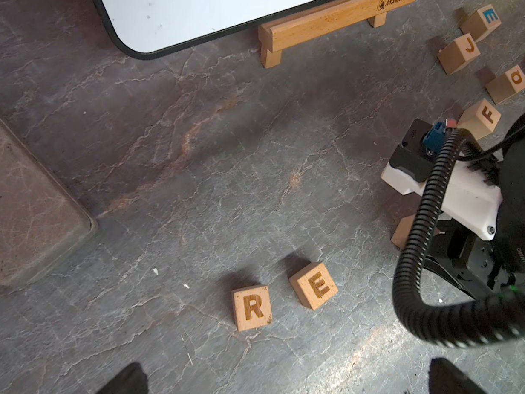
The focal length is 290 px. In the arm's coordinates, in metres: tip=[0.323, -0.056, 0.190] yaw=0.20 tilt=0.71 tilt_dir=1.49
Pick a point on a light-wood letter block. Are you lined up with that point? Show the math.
Light-wood letter block: pixel (312, 282)
Where the gripper would land if it went straight down: (245, 317)
Gap right in the image ≈ 0.058 m
Gap up in the image ≈ 0.026 m
Image right, in the arm's axes = (cos(yaw), sin(yaw)) = (cos(0.20), sin(0.20)) = (0.980, 0.199)
Image up, in the arm's axes = (-sin(yaw), cos(yaw)) = (-0.199, 0.980)
Move = gap right * image right + gap up * image up = 0.058 * (0.980, 0.199) + 0.026 * (-0.199, 0.980) = (0.052, 0.037) m
Target = tip + move = (0.323, -0.056) + (0.052, 0.037) = (0.375, -0.019) m
Length of the move = sqrt(0.052^2 + 0.037^2) = 0.064 m
Lined up (within 0.02 m)? 0.064 >= 0.02, so no
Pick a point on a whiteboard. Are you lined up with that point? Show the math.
Whiteboard: pixel (170, 3)
Where the gripper would land if it went straight down: (245, 317)
Gap right in the image ≈ -0.067 m
Gap up in the image ≈ 0.216 m
Image right, in the arm's axes = (cos(yaw), sin(yaw)) = (cos(0.20), sin(0.20)) = (0.980, 0.199)
Image up, in the arm's axes = (-sin(yaw), cos(yaw)) = (-0.199, 0.980)
Move = gap right * image right + gap up * image up = -0.067 * (0.980, 0.199) + 0.216 * (-0.199, 0.980) = (-0.109, 0.198) m
Target = tip + move = (0.323, -0.056) + (-0.109, 0.198) = (0.214, 0.142) m
Length of the move = sqrt((-0.109)^2 + 0.198^2) = 0.226 m
Lined up (within 0.02 m)? 0.226 >= 0.02, so no
